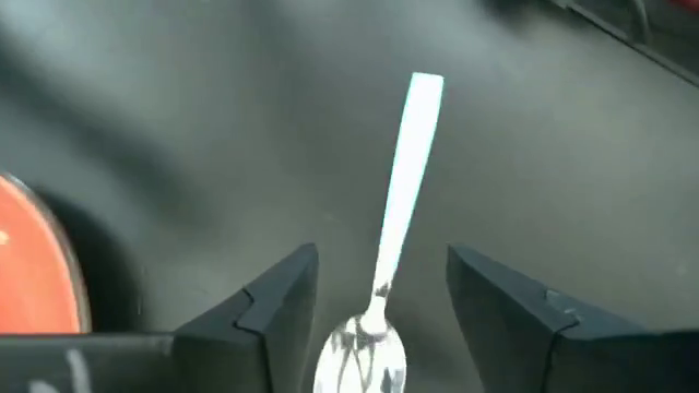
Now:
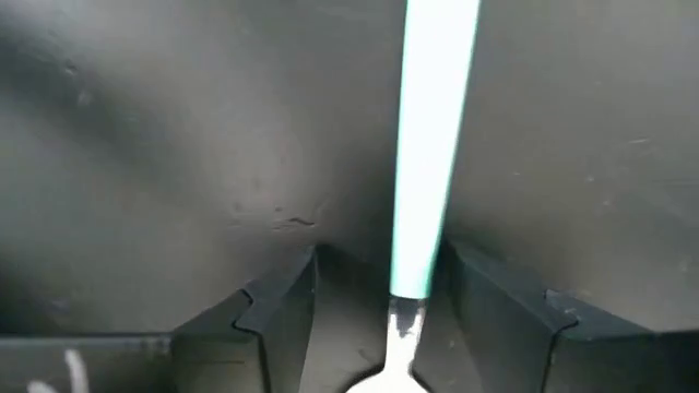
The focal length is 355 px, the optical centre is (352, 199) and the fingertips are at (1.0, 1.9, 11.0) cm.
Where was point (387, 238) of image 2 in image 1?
[378, 233]
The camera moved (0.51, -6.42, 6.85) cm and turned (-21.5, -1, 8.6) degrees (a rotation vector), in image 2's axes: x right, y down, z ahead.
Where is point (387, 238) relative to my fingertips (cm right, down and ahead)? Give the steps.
Match in image 1: (378, 233)
Lens distortion: small
Without the rotation = (378, 233) rotated by (21.5, 1, -8.6) degrees = (380, 92)
Shift in y = 92 − 238 = -146 px
Pixels from centre = 92 − 199 = -107 px
Depth = (focal length × move down − pixels from centre × move ahead) ÷ shift = (355 × (-6.42) − (-107) × 6.85) ÷ (-146) = (-2279.1 − (-732.95)) ÷ (-146) = -1546.15 ÷ (-146) = 10.6 cm
Right of the camera = (x − centre x) × depth ÷ focal length = (387 − 352) × 10.6 ÷ 355 = 1.0 cm
Down from the camera = (y − centre y) × depth ÷ focal length = (238 − 199) × 10.6 ÷ 355 = 1.2 cm
Offset = (right, down, depth) − fingertips = (1.0, 1.2, 10.6) − (1.0, 1.9, 11.0) = (0.0, -0.7, -0.4) cm
Between the fingers? yes
